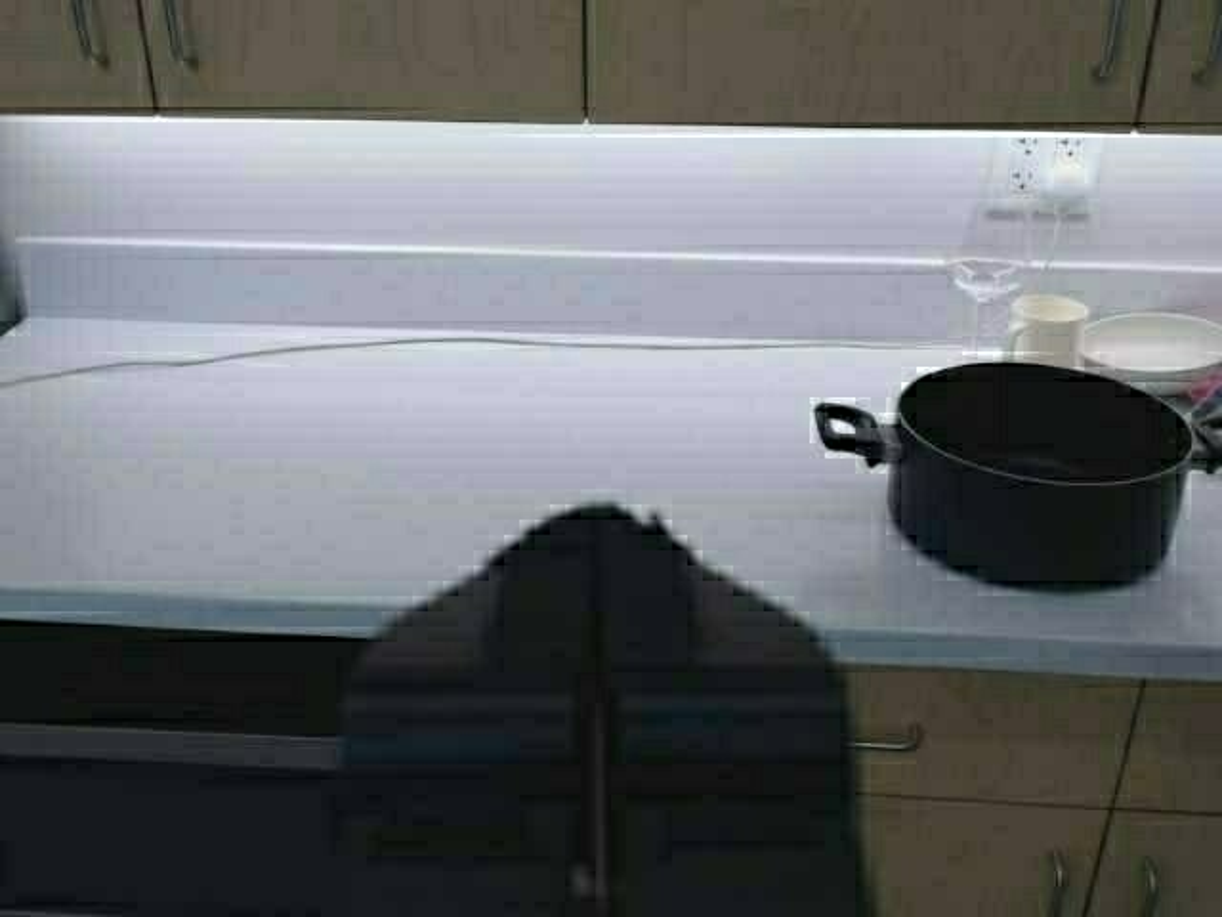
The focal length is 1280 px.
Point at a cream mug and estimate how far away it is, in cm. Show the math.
Pixel: (1045, 323)
Opposite edges: (1011, 324), (1080, 335)
Span in pixels = √((1080 - 1011)² + (335 - 324)²) = 70 px
Physical span ≈ 6.8 cm
Distance from the camera = focal length × physical span / span in pixels = 1280 × 6.8 / 70 = 124.3 cm
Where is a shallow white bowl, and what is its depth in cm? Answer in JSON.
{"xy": [1159, 352], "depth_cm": 132.9}
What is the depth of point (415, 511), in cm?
110.4
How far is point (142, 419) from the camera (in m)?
1.272
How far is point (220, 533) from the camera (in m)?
1.072
